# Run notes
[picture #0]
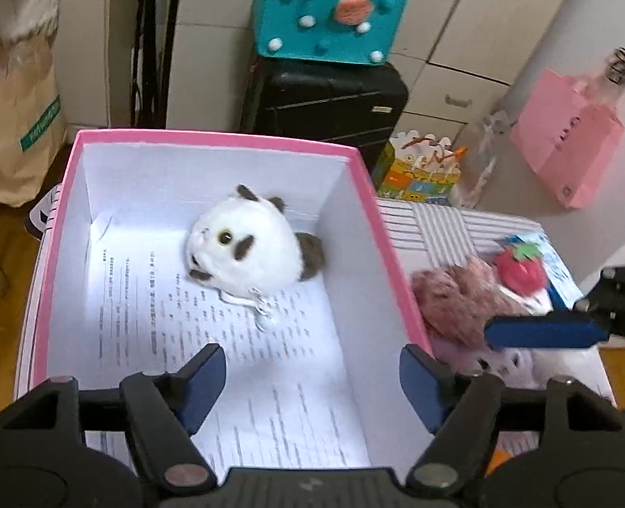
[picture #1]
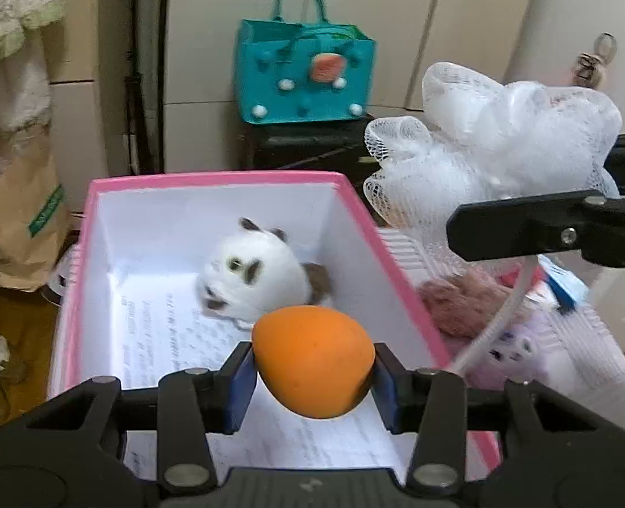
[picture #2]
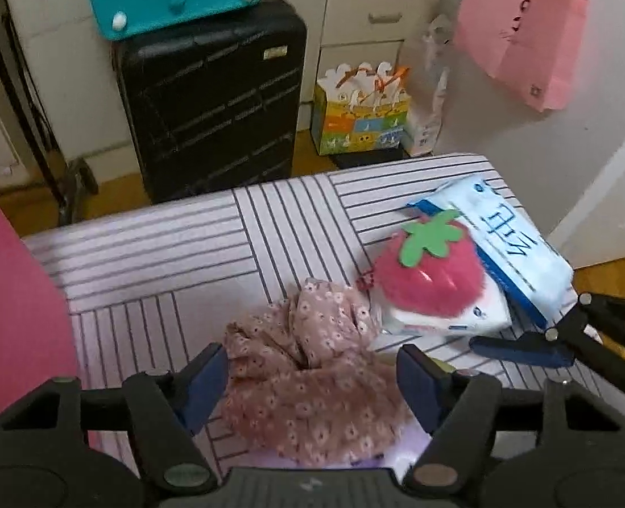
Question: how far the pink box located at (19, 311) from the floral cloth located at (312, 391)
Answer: 13.0 centimeters

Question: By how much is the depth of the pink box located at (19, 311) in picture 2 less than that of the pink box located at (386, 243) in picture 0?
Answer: 11.7 centimeters

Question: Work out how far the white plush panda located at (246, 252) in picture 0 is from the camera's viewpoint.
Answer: 28.0 centimeters

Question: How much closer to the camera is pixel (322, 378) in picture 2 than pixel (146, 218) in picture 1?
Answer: 14.0 centimeters

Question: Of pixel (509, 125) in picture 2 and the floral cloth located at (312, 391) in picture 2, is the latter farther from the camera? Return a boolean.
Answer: False

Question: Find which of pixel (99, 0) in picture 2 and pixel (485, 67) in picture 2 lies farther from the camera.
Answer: Pixel (485, 67) in picture 2

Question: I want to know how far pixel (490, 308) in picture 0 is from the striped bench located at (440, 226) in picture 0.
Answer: 14.2 centimeters

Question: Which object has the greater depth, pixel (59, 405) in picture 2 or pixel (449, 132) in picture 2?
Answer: Pixel (449, 132) in picture 2

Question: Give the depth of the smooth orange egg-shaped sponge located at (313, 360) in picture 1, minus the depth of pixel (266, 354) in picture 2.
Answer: -6.3 centimeters

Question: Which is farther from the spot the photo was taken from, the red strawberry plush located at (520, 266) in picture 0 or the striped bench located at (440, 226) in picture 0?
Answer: The striped bench

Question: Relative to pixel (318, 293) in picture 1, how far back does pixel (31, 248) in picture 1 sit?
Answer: 45.6 centimeters

